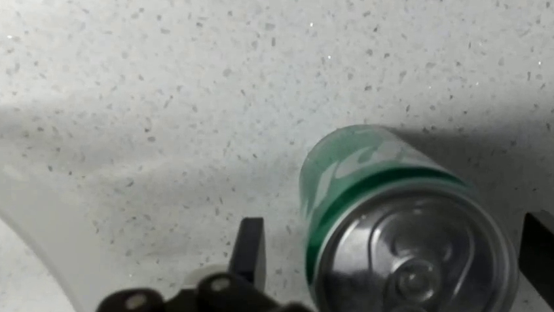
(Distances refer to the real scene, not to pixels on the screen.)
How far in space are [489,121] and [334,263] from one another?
13.0 centimetres

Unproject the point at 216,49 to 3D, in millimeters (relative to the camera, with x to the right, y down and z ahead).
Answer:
(-26, -47, 218)

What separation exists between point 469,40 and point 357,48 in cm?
5.1

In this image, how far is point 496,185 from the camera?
0.229 metres

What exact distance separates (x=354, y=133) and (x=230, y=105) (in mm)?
59

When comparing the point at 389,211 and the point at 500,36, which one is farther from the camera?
the point at 500,36

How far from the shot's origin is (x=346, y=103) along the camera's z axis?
222 mm

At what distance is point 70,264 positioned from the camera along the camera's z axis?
0.155 meters

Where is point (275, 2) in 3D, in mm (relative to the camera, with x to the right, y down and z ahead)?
(0, -67, 214)

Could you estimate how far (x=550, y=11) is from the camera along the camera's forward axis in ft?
0.701

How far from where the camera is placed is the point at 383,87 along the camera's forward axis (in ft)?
0.723

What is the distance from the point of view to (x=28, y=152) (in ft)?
0.738

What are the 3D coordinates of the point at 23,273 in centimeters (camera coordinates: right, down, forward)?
(-11.9, 5.5, 23.0)

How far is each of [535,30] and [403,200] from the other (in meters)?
0.137

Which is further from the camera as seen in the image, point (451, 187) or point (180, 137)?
point (180, 137)

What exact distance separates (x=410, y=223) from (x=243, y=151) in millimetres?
110

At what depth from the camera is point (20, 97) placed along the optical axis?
0.221 m

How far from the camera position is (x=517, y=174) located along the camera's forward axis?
22.8 cm

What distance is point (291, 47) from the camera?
0.713 feet

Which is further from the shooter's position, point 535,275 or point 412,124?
point 412,124
